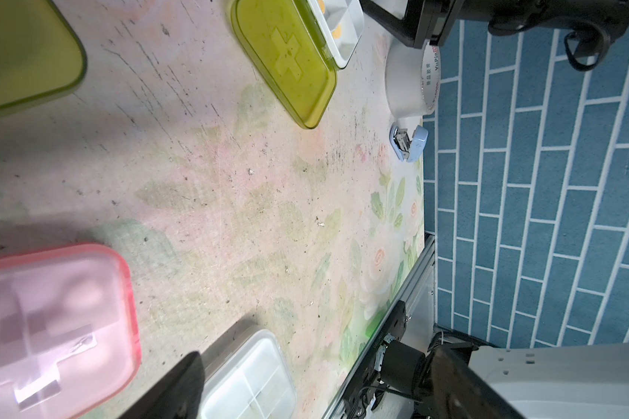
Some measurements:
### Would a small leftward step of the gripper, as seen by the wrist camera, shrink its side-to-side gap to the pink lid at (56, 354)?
yes

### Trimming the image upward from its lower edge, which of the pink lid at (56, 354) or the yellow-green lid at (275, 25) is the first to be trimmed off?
the pink lid

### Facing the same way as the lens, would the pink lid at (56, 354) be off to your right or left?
left

